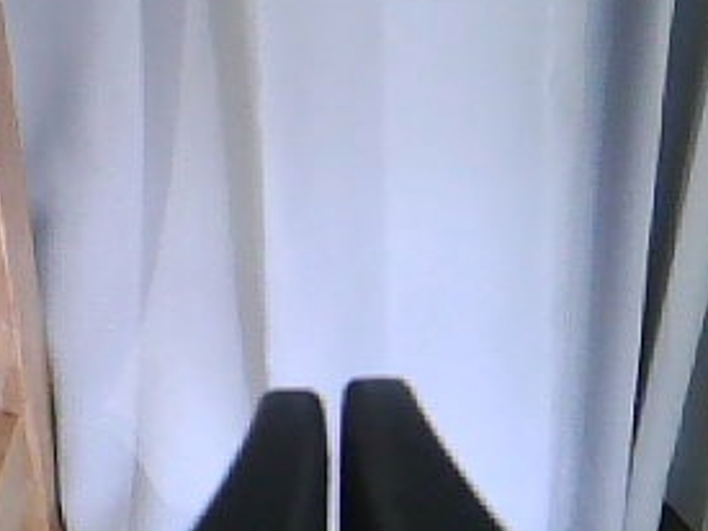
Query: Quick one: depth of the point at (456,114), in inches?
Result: 35.9
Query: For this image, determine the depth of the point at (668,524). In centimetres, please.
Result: 139.9
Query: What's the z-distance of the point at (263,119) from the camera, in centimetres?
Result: 86.0
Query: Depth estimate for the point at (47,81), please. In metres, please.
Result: 0.907
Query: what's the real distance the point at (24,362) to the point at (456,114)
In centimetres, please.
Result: 35.7
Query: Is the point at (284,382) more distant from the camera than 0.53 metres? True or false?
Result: True
